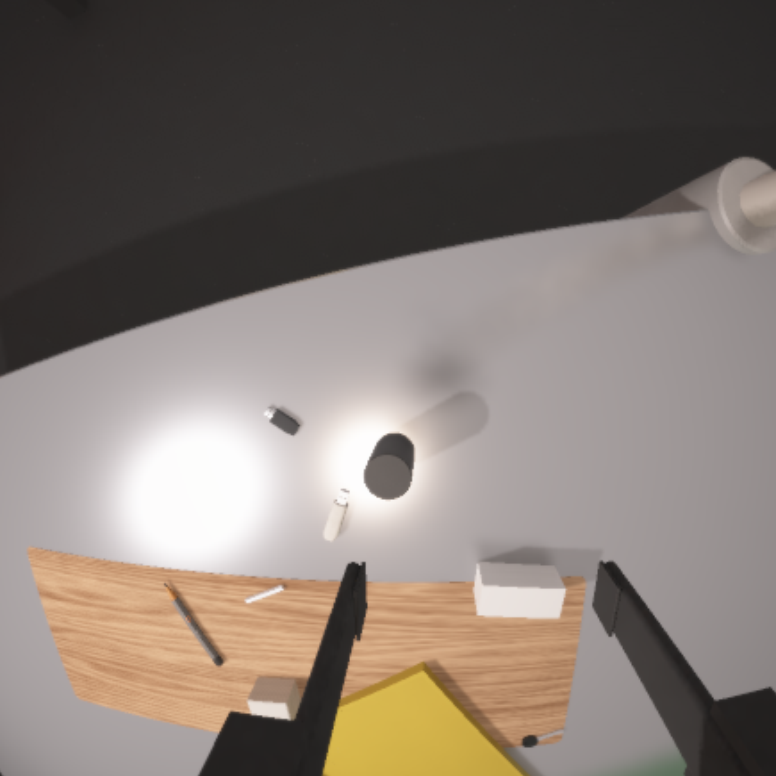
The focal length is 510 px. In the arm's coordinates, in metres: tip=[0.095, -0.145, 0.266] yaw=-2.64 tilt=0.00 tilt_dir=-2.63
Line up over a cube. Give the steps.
Cube: at (275, 698)
Spot straight below the gripper: (451, 424)
Error right in the image ≈ -0.162 m
Error up in the image ≈ -0.274 m
Image right, in the arm's axes = (cos(yaw), sin(yaw)) = (cos(-2.64), sin(-2.64)) = (-0.877, -0.481)
Image up, in the arm's axes = (-sin(yaw), cos(yaw)) = (0.481, -0.877)
Move = error right * image right + error up * image up = -0.162 * (-0.877, -0.481) + (-0.274) * (0.481, -0.877) = (0.010, 0.318) m
Target = tip + move = (0.095, -0.145) + (0.010, 0.318) = (0.105, 0.173) m
Length of the move = sqrt(0.010^2 + 0.318^2) = 0.318 m
Lined up before moving (within 0.02 m)? 0.318 >= 0.02, so no
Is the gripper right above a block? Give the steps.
Block: at (518, 591)
Spot straight below the gripper: (451, 424)
Error right in the image ≈ 0.058 m
Error up in the image ≈ -0.130 m
Image right, in the arm's axes = (cos(yaw), sin(yaw)) = (cos(-2.64), sin(-2.64)) = (-0.877, -0.481)
Image up, in the arm's axes = (-sin(yaw), cos(yaw)) = (0.481, -0.877)
Move = error right * image right + error up * image up = 0.058 * (-0.877, -0.481) + (-0.130) * (0.481, -0.877) = (-0.113, 0.086) m
Target = tip + move = (0.095, -0.145) + (-0.113, 0.086) = (-0.018, -0.059) m
Length of the move = sqrt((-0.113)^2 + 0.086^2) = 0.142 m
Lined up (within 0.02 m)? 0.142 >= 0.02, so no
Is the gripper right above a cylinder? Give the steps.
Cylinder: at (389, 466)
Spot straight below the gripper: (451, 424)
Error right in the image ≈ -0.044 m
Error up in the image ≈ -0.017 m
Image right, in the arm's axes = (cos(yaw), sin(yaw)) = (cos(-2.64), sin(-2.64)) = (-0.877, -0.481)
Image up, in the arm's axes = (-sin(yaw), cos(yaw)) = (0.481, -0.877)
Move = error right * image right + error up * image up = -0.044 * (-0.877, -0.481) + (-0.017) * (0.481, -0.877) = (0.030, 0.036) m
Target = tip + move = (0.095, -0.145) + (0.030, 0.036) = (0.125, -0.109) m
Length of the move = sqrt(0.030^2 + 0.036^2) = 0.047 m
Lined up (within 0.02 m)? 0.047 >= 0.02, so no
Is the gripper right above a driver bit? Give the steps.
Driver bit: at (264, 593)
Spot straight below the gripper: (451, 424)
Error right in the image ≈ -0.168 m
Error up in the image ≈ -0.165 m
Image right, in the arm's axes = (cos(yaw), sin(yaw)) = (cos(-2.64), sin(-2.64)) = (-0.877, -0.481)
Image up, in the arm's axes = (-sin(yaw), cos(yaw)) = (0.481, -0.877)
Move = error right * image right + error up * image up = -0.168 * (-0.877, -0.481) + (-0.165) * (0.481, -0.877) = (0.068, 0.226) m
Target = tip + move = (0.095, -0.145) + (0.068, 0.226) = (0.163, 0.081) m
Length of the move = sqrt(0.068^2 + 0.226^2) = 0.236 m
Lined up (within 0.02 m)? 0.236 >= 0.02, so no
